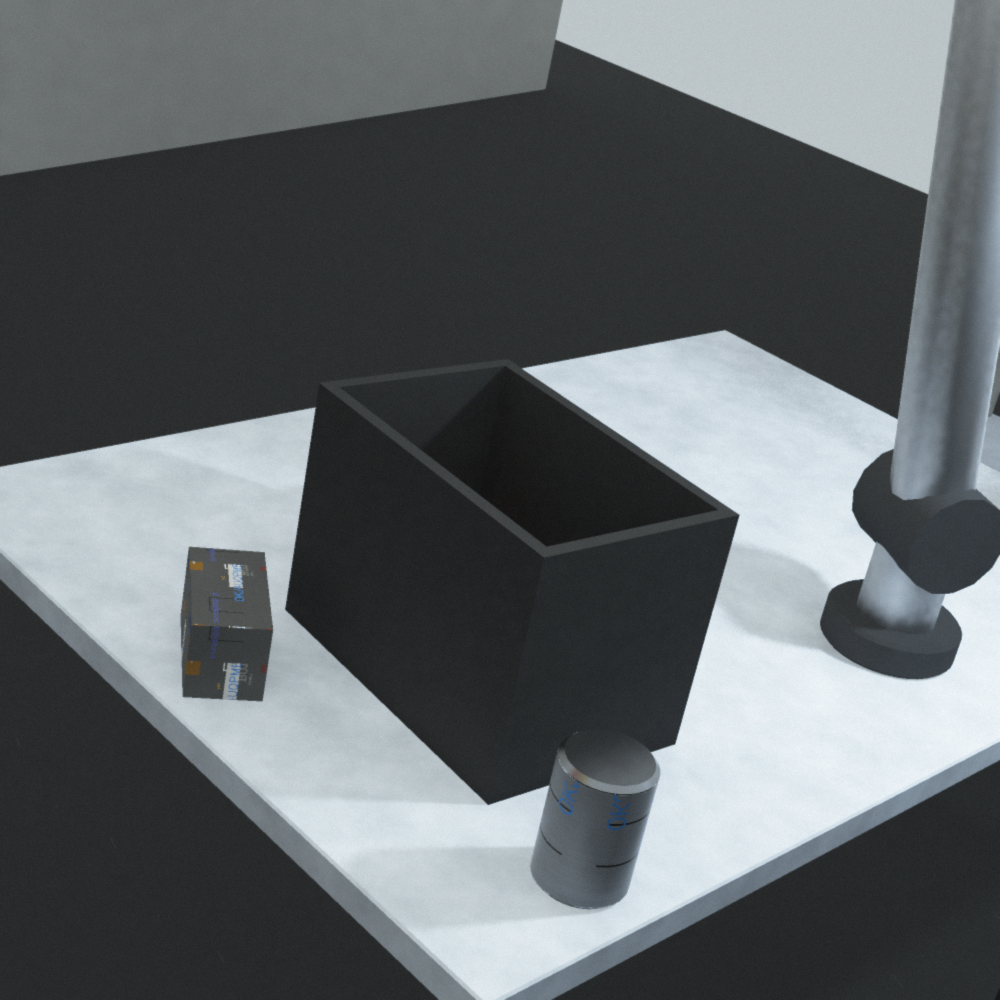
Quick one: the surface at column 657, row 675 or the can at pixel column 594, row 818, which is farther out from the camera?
the surface at column 657, row 675
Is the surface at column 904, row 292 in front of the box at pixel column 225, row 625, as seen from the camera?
no
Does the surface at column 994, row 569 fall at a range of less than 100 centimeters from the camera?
no
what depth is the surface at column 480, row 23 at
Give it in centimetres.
594 centimeters
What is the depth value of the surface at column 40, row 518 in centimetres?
159 centimeters
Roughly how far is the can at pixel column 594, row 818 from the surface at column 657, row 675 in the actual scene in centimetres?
21 centimeters
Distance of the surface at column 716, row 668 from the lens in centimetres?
157 centimeters
